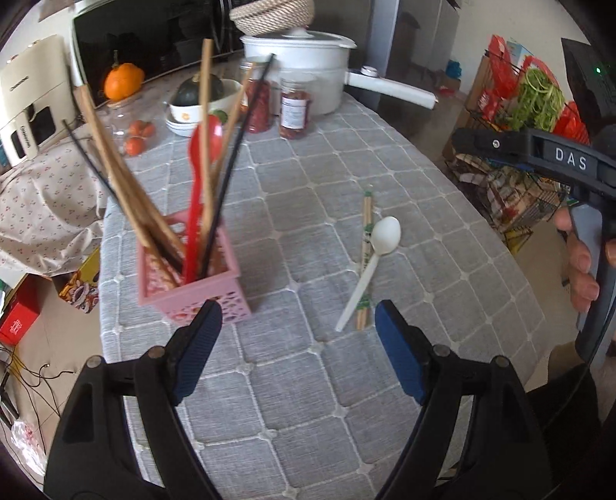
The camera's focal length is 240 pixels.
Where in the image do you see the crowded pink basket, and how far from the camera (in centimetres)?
(194,286), 14.5 centimeters
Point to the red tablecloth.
Red tablecloth not found
